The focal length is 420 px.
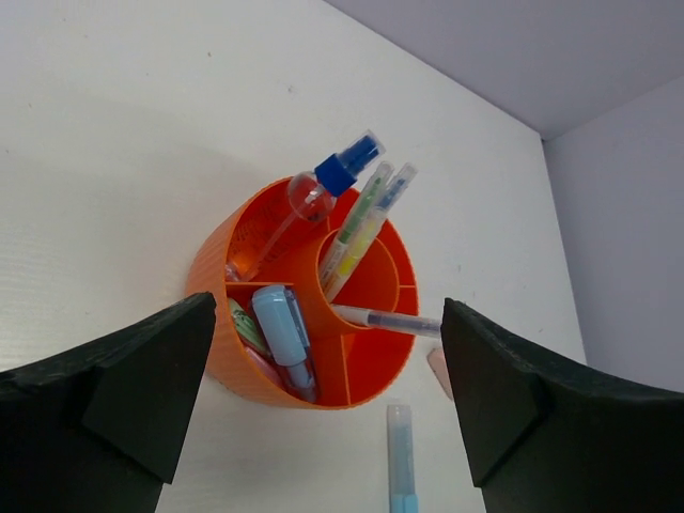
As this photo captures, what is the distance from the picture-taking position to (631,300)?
0.646 metres

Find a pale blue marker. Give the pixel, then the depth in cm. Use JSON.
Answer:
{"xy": [283, 331], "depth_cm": 23.7}

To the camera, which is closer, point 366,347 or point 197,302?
point 197,302

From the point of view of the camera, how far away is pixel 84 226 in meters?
0.271

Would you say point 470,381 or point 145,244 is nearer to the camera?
point 470,381

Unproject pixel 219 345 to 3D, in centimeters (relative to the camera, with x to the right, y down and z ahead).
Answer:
(-6.9, 4.8, 23.5)

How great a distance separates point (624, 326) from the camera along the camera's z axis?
0.648 meters

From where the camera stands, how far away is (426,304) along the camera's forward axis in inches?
17.81

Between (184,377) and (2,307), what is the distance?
18.3cm

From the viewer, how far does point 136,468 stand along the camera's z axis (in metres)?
0.096

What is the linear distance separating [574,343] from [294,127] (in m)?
0.525

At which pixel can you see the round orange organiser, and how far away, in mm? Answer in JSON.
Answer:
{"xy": [219, 267], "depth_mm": 223}

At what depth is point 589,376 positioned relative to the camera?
7.9 cm

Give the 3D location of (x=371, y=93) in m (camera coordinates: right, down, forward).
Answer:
(0.034, -0.196, 0.493)

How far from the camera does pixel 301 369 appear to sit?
252 millimetres

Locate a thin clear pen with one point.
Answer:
[390, 320]

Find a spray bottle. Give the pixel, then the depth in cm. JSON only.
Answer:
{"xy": [340, 173], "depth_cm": 24.6}

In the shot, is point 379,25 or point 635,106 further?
point 635,106

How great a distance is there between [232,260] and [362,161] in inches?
4.11

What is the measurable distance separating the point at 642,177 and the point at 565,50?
0.244 m

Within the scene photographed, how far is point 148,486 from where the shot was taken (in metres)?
0.102
